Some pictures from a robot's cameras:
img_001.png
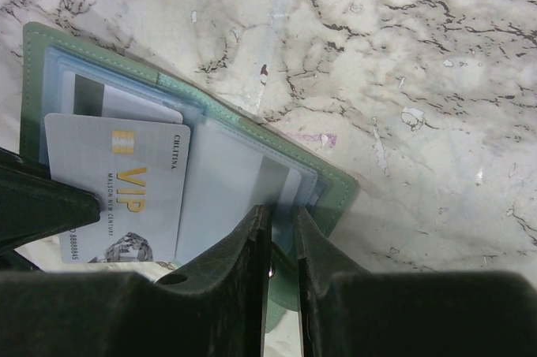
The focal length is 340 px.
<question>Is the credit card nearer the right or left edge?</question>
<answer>left</answer>
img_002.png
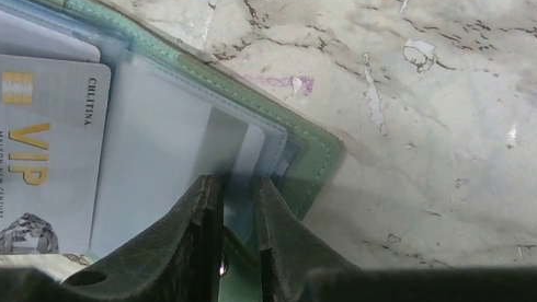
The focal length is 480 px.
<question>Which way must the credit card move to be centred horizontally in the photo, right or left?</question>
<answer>right</answer>
